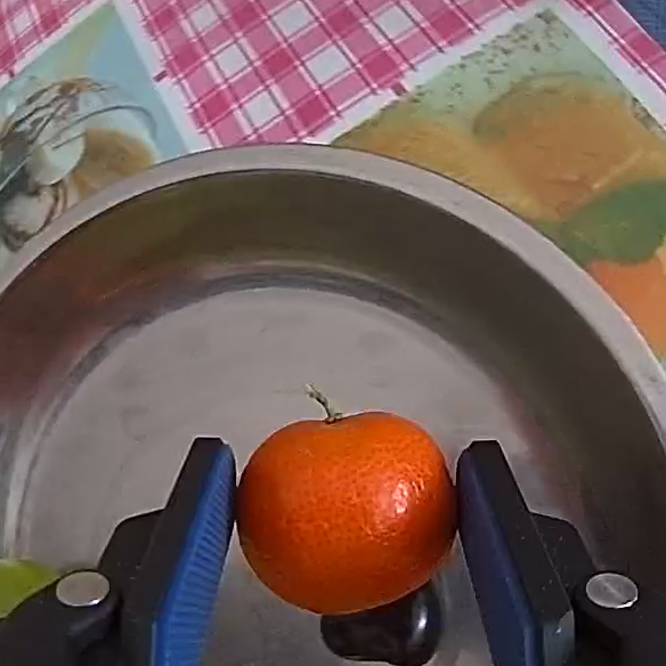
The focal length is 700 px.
(1) Seen in the photo, is the steel bowl located at (183, 305) positioned left or right of the tangerine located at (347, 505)?
Solution: left
(2) Toward the steel bowl located at (183, 305), does the tangerine need to move up or down in the image?
Solution: up
(3) Is a gripper opening of 0.076 meters wide enough to fit around the tangerine? Write 1 for yes and 0 for no.
Solution: 1
(4) In comparison to the tangerine, how is the steel bowl located at (183, 305) placed relative to the camera: closer or farther?
Solution: farther
